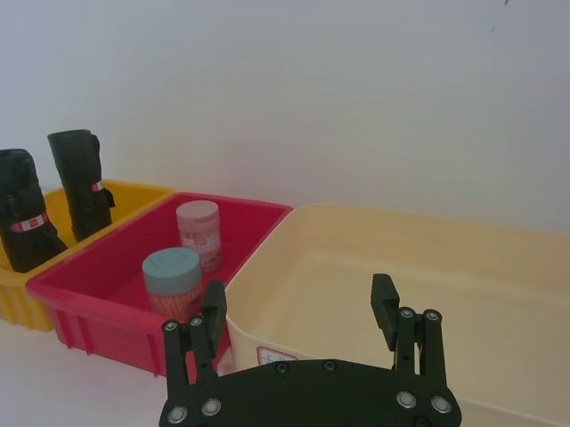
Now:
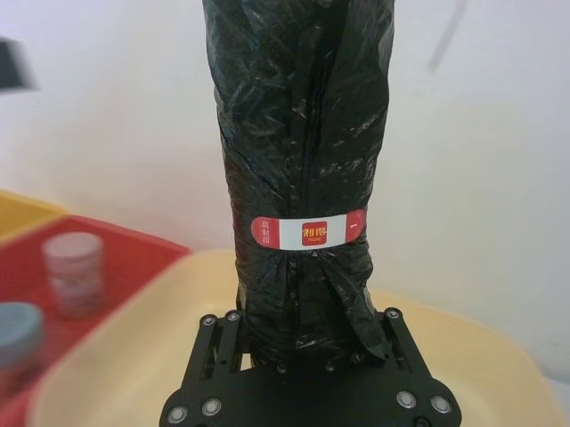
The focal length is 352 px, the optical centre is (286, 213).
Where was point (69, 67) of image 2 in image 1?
[163, 65]
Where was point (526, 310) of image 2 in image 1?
out of view
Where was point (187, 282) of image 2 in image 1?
[295, 232]
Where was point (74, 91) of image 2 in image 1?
[168, 86]
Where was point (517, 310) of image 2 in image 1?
out of view
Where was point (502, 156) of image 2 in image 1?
out of view
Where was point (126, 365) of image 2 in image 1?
[264, 298]
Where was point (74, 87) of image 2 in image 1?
[168, 82]
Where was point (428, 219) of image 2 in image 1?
[513, 146]
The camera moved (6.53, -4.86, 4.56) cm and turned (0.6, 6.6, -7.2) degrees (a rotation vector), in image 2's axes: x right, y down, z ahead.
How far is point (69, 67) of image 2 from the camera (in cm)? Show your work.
Same point in image 1: (163, 65)
Lens distortion: small
Without the rotation = (163, 65) rotated by (-0.6, -6.6, 7.2) degrees = (137, 45)
Shift in x = 137 - 69 = 68 px
Pixels from centre = 137 - 286 = -149 px
Depth = (focal length × move right - pixels from centre × move ahead) / shift = (352 × 6.53 - (-149) × 4.56) / 68 = (2298.56 - (-679.44)) / 68 = 2978 / 68 = 43.8 cm
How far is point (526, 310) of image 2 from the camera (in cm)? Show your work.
Same point in image 1: out of view, so can't triangulate
Estimated depth ≈ 38.0 cm
